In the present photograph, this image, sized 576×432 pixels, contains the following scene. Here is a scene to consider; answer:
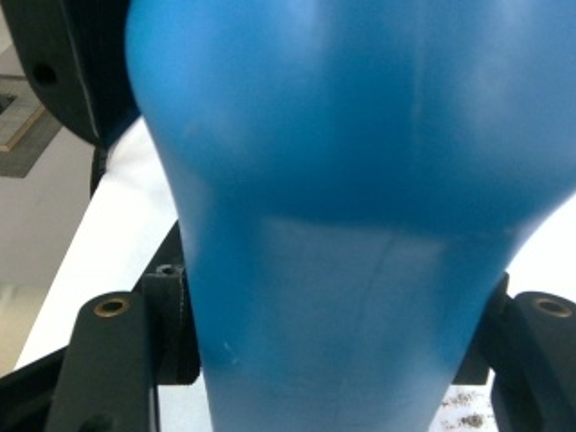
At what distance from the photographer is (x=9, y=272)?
991 mm

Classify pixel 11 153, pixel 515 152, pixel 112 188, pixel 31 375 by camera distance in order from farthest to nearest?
pixel 11 153 → pixel 112 188 → pixel 31 375 → pixel 515 152

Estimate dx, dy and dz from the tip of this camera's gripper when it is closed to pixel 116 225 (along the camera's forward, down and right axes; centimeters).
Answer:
(15.7, 0.1, -12.5)

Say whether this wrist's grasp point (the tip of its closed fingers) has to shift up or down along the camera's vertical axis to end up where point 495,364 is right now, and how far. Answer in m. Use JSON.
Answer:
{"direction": "down", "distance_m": 0.022}

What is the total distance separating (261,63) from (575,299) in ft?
0.954

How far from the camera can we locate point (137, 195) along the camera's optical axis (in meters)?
0.290

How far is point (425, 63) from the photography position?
3.7 centimetres

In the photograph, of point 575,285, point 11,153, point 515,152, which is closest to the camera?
point 515,152

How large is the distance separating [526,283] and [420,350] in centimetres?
23.7

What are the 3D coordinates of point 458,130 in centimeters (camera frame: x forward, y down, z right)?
(3.9, -0.8, 1.7)

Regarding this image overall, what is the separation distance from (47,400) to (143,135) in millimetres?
307

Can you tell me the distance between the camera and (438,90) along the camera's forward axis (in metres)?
0.037

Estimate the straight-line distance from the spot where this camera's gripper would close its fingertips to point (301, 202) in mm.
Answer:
70

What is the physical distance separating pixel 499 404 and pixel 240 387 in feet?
0.158

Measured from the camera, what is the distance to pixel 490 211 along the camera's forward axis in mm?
44

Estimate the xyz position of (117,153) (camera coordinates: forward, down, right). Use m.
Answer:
(0.322, -0.052, -0.143)

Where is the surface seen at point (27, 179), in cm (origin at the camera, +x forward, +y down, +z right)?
(123.1, -12.1, -85.0)

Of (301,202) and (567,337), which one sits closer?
(301,202)

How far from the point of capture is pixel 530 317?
70 millimetres

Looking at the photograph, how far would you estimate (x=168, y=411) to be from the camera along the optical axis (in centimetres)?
19.1

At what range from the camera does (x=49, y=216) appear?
113.1 cm

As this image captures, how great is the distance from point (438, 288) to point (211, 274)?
0.032 metres

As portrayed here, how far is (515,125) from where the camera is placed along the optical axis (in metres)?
0.039

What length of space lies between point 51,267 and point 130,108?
1134 mm

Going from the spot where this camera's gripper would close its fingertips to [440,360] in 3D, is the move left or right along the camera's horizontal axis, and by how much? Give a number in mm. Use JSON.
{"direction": "right", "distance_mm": 23}

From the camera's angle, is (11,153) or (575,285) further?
(11,153)

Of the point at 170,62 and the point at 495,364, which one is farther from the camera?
the point at 495,364
